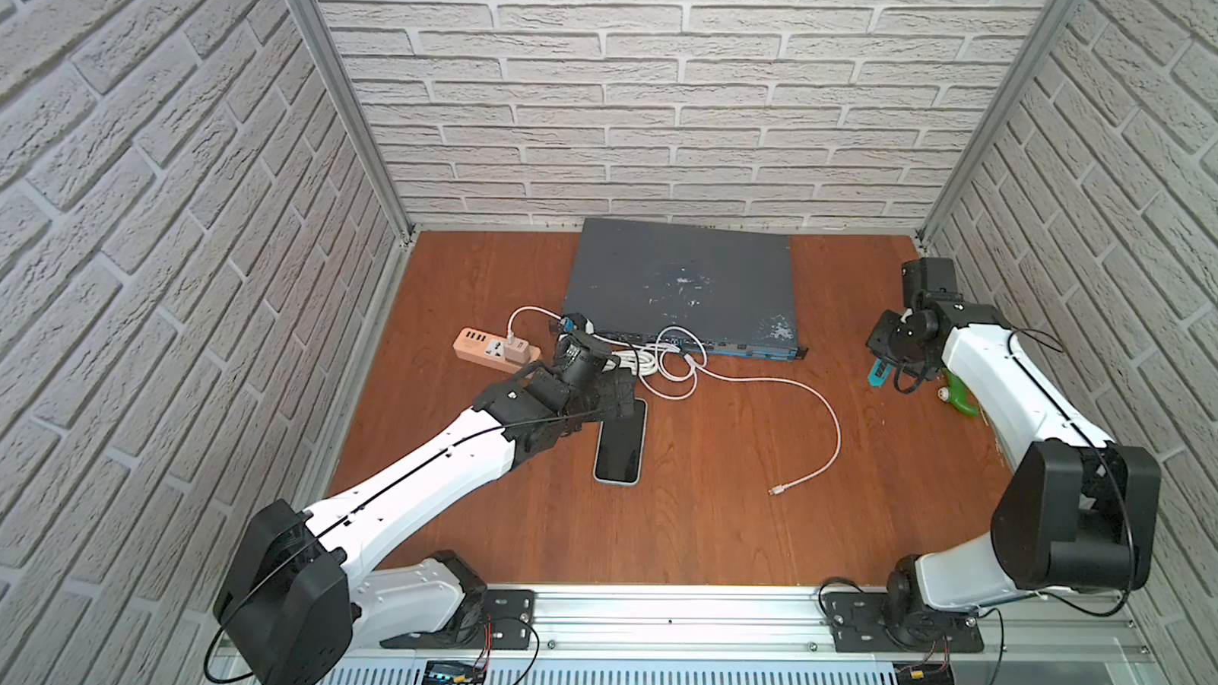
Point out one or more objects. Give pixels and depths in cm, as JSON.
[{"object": "smartphone with green case", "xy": [620, 455], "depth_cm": 108.5}]
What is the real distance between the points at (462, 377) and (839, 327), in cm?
71.9
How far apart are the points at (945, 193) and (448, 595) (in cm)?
116.1
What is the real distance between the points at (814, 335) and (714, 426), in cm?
28.1
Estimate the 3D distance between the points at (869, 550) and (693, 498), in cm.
26.9
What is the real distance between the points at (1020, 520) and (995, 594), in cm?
14.1
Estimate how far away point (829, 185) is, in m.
1.181
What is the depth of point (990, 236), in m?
1.061
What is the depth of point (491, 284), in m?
1.138
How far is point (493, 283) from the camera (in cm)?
114.0
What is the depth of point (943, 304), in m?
0.643
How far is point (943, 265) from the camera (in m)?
0.708
